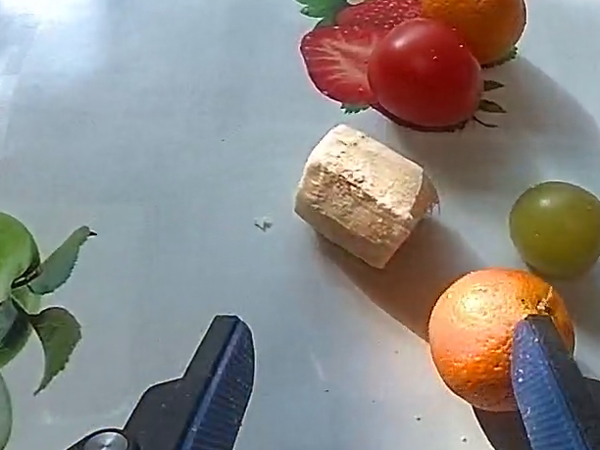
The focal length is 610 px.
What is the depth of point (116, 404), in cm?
13.2
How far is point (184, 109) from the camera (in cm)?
17.8
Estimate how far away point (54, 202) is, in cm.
15.6
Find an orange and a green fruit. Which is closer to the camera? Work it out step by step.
Orange: pixel (473, 319), depth ≈ 13.0 cm
Green fruit: pixel (555, 222), depth ≈ 15.4 cm
Comparison: 13.0 < 15.4
Answer: orange
